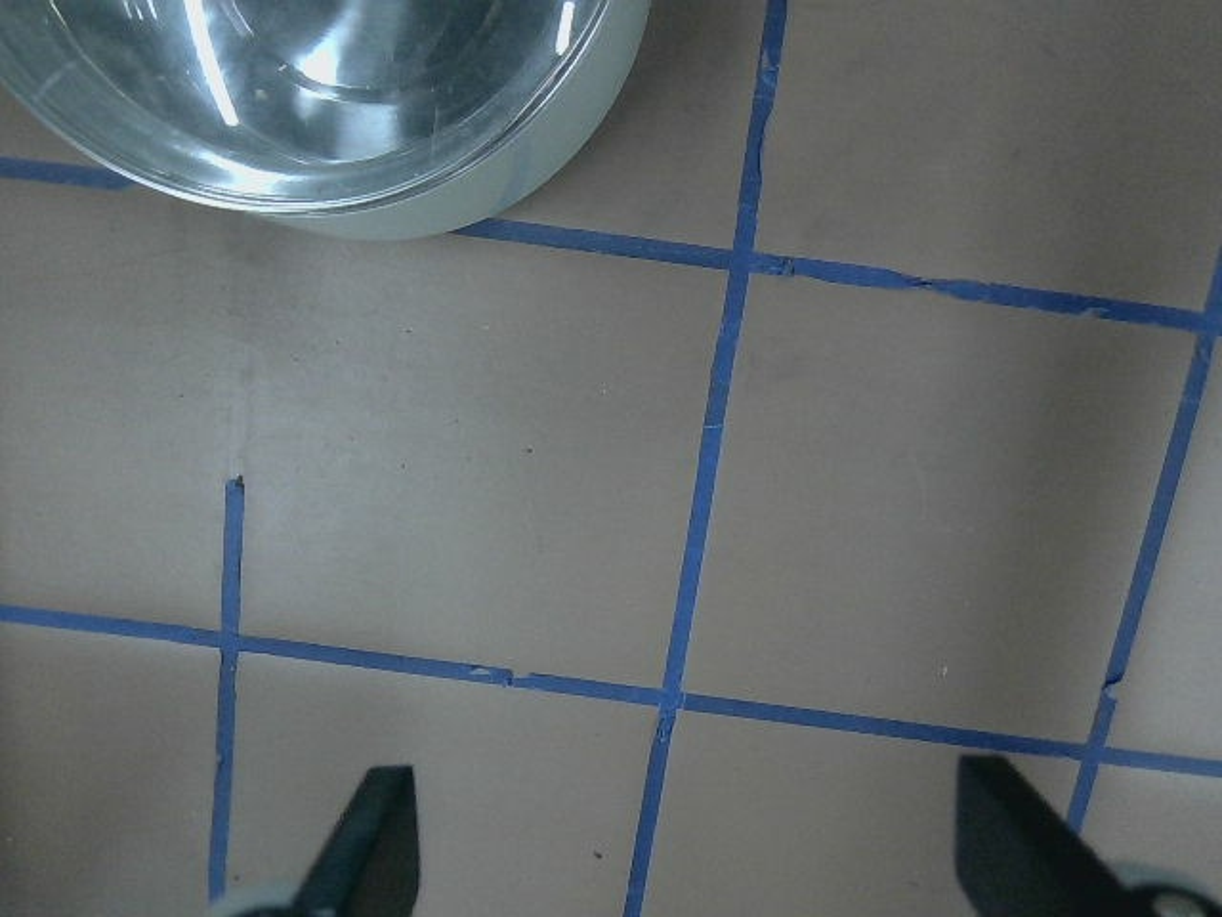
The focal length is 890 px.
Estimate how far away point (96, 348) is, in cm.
45.7
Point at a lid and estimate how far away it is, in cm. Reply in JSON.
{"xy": [273, 106], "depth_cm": 38.0}
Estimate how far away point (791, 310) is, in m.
0.442
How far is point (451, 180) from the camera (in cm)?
30.4
